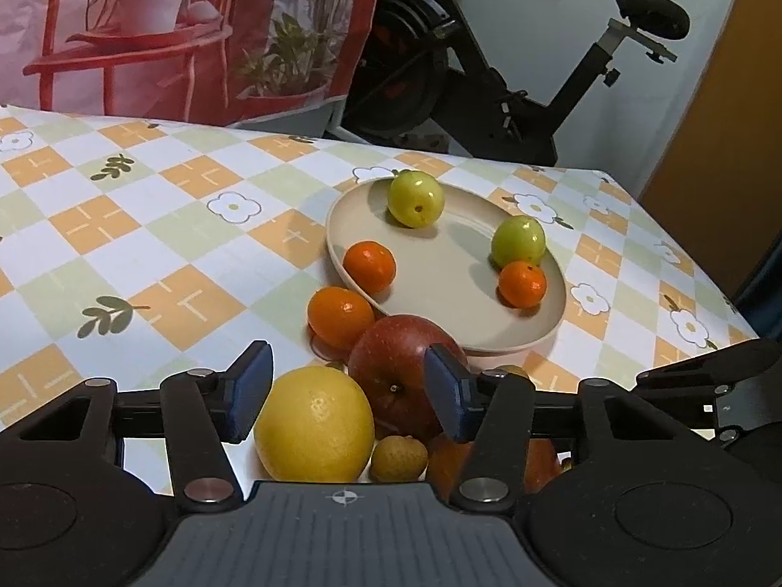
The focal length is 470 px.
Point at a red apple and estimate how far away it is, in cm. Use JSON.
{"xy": [388, 356], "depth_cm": 22.5}
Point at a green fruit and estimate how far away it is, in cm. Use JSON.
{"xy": [416, 199], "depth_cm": 37.5}
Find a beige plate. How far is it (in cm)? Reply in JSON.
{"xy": [447, 277], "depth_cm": 35.7}
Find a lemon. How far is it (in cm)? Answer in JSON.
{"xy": [315, 432], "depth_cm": 18.6}
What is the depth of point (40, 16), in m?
0.559
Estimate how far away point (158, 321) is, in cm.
26.8
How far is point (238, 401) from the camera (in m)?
0.105
